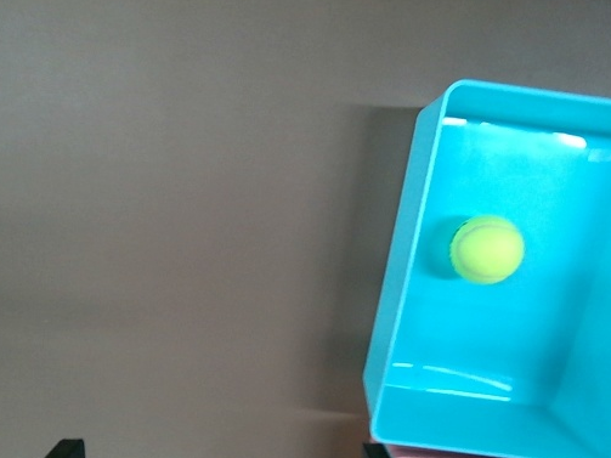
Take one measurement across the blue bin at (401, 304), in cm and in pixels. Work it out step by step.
True size ≈ 31.7 cm
Edges: (495, 457), (543, 90)
Size in pixels = sqrt((543 - 495)^2 + (457 - 90)^2) = 370 px
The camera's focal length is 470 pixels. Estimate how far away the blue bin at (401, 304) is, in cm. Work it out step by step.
Distance = focal length * true size / size in pixels = 470 * 31.7 / 370 = 40.3 cm
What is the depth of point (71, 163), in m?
0.471
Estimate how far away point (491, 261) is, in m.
0.427
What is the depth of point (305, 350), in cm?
51.4
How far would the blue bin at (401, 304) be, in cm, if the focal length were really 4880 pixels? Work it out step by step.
Distance = focal length * true size / size in pixels = 4880 * 31.7 / 370 = 418.1 cm
